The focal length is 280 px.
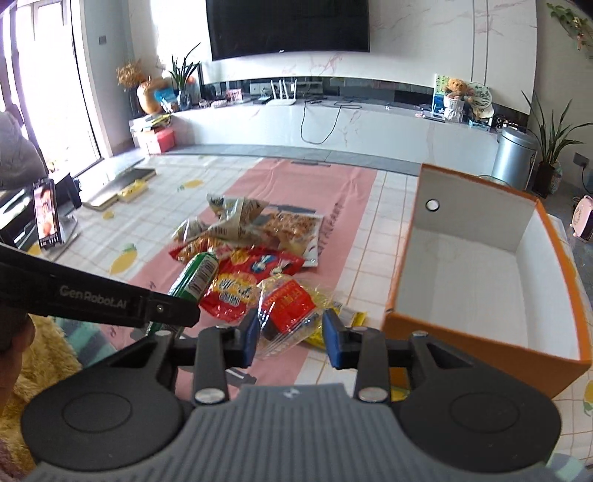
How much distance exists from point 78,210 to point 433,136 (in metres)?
1.781

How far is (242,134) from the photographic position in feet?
6.262

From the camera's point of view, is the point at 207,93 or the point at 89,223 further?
the point at 207,93

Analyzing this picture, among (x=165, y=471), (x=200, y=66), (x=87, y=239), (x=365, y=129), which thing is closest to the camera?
(x=165, y=471)

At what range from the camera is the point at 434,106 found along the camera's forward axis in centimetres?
149.0

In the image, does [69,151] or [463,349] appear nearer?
[463,349]

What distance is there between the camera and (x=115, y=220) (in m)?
0.527

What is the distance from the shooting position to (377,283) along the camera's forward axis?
0.354 meters

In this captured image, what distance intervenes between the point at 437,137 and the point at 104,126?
287.9 cm

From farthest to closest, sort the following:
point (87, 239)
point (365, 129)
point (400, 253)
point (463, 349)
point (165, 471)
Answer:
1. point (365, 129)
2. point (87, 239)
3. point (400, 253)
4. point (463, 349)
5. point (165, 471)

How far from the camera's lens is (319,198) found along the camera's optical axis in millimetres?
520

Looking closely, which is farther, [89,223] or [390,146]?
[390,146]

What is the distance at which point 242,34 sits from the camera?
1523 millimetres

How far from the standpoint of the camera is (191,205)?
540 millimetres

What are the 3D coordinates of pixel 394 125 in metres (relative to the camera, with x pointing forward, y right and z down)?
(1.501, 0.620, -0.761)

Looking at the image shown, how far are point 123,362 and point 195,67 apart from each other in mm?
2476

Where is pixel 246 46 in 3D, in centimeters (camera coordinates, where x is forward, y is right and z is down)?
(159.0, -33.3, -146.0)

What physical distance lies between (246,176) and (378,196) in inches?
11.84

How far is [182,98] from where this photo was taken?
6.387 feet

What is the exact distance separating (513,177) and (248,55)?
6.306ft

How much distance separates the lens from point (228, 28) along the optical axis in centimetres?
150.7

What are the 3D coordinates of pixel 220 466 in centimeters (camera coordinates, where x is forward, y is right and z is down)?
(3.6, -1.3, 3.8)

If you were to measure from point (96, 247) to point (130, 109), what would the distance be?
2.581 metres
